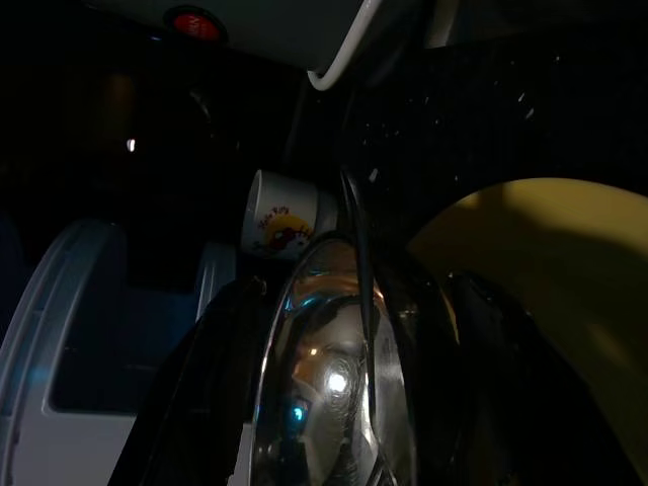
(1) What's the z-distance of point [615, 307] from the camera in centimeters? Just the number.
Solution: 12.0
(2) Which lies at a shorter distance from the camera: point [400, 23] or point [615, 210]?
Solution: point [615, 210]
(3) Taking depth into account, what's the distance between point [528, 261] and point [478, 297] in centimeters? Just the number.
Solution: 7.9
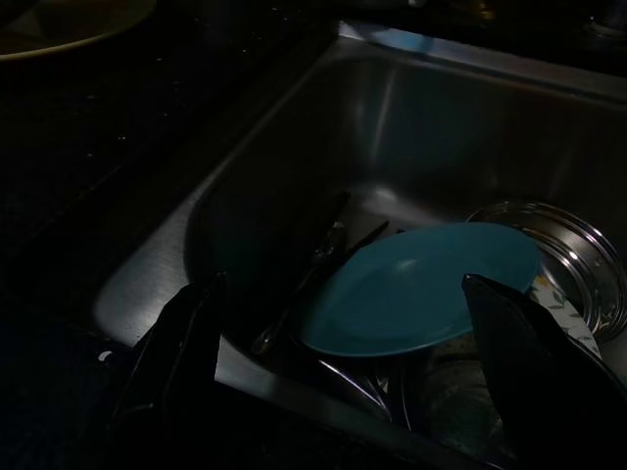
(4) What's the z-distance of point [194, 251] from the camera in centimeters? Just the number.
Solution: 20.2
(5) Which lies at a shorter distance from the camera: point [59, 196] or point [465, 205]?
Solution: point [59, 196]
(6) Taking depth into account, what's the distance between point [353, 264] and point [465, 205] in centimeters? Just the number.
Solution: 16.6
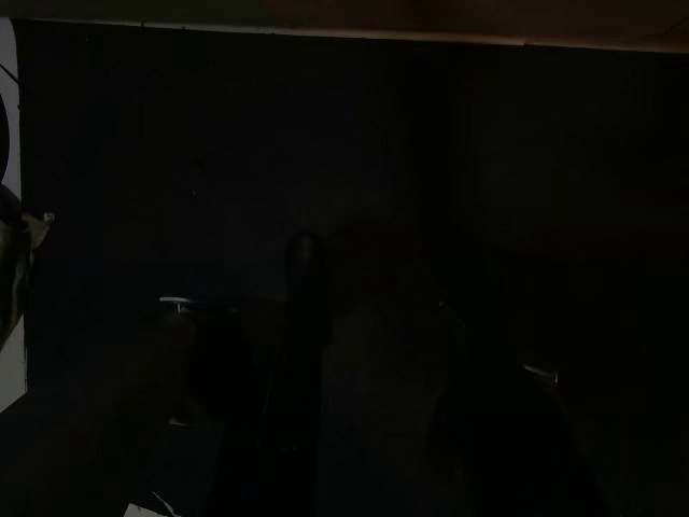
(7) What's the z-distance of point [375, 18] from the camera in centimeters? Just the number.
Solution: 55.3
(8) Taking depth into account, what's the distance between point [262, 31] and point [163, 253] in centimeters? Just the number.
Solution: 37.1
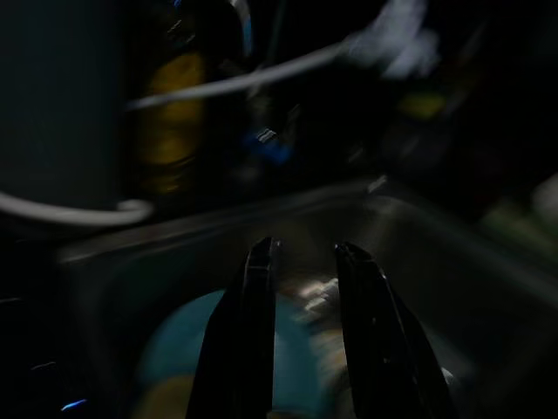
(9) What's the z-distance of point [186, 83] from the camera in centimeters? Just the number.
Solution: 40.1
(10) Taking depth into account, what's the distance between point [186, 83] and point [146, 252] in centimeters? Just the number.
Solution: 19.3
